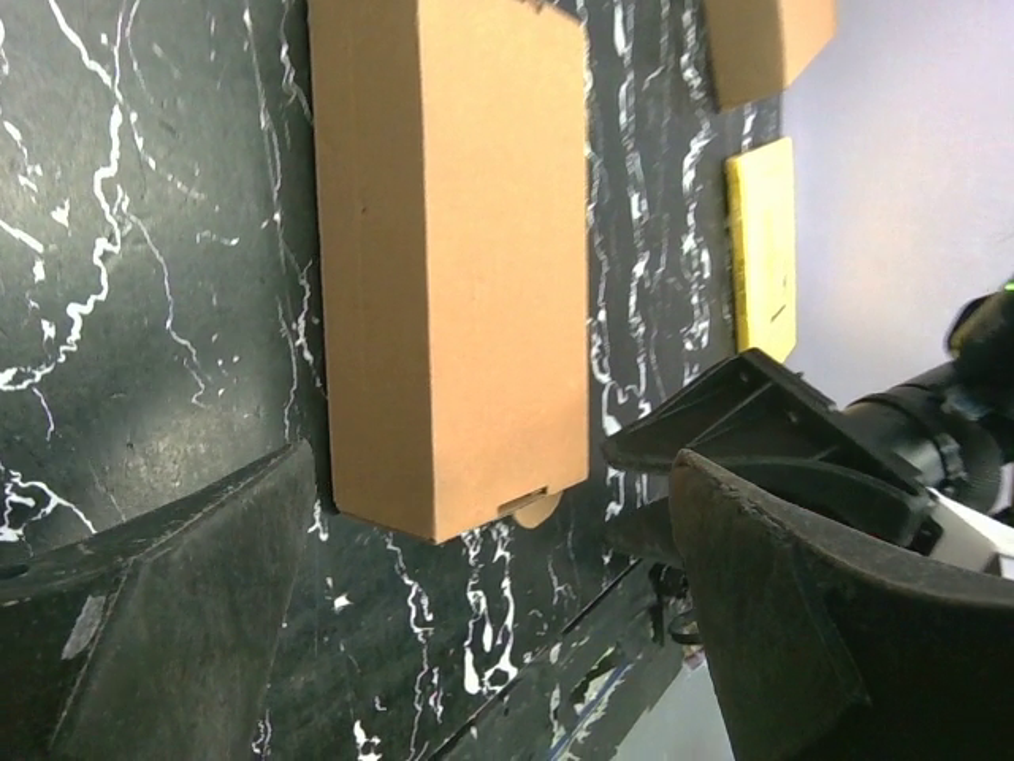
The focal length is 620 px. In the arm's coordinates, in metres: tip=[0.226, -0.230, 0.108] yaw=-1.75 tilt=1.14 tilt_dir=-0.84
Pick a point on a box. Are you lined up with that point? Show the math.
Box: at (449, 102)
Going straight down, the gripper lands at: (268, 429)
Gap right in the image ≈ 0.027 m
Gap up in the image ≈ 0.100 m
Image right, in the arm's axes = (cos(yaw), sin(yaw)) = (cos(-1.75), sin(-1.75)) = (-0.178, -0.984)
Image up, in the arm's axes = (-sin(yaw), cos(yaw)) = (0.984, -0.178)
Move = gap right × image right + gap up × image up = 0.027 × (-0.178, -0.984) + 0.100 × (0.984, -0.178) = (0.094, -0.044) m
Goal = tip + move = (0.226, -0.230) + (0.094, -0.044) = (0.320, -0.274) m
Distance to move = √(0.094² + (-0.044)²) = 0.104 m
Lined up (within 0.02 m)? 0.104 ≥ 0.02, so no
